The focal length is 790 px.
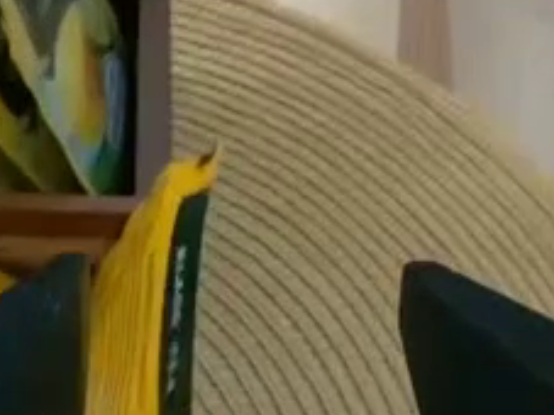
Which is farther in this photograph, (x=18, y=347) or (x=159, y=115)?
(x=159, y=115)

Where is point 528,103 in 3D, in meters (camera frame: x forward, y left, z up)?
(0.271, -0.082, 0.035)

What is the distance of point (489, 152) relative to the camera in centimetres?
25.3

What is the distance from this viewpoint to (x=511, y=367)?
3.22 inches

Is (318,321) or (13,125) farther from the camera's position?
(318,321)

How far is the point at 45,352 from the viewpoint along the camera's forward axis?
0.080 metres

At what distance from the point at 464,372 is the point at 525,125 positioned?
0.622 ft

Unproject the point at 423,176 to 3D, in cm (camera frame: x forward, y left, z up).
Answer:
(24.3, -4.3, 1.0)

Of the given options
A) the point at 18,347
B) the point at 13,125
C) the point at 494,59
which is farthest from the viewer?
the point at 494,59

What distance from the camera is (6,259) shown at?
0.161 meters

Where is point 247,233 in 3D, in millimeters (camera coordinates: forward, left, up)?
(223, 9, -7)

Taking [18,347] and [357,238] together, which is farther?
[357,238]

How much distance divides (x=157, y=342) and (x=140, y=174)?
0.147ft

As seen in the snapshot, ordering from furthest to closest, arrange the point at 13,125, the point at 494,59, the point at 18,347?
the point at 494,59, the point at 13,125, the point at 18,347

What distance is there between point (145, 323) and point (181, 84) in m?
0.124

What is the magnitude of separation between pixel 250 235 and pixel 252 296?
1.9 cm

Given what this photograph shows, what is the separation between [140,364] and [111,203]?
40 millimetres

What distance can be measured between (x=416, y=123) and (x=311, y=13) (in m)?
0.056

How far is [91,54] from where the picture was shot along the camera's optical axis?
17.3 centimetres

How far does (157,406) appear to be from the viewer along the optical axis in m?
0.135

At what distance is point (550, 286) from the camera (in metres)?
0.232

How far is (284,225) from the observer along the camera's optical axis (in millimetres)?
226

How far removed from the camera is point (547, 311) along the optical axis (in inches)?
8.95
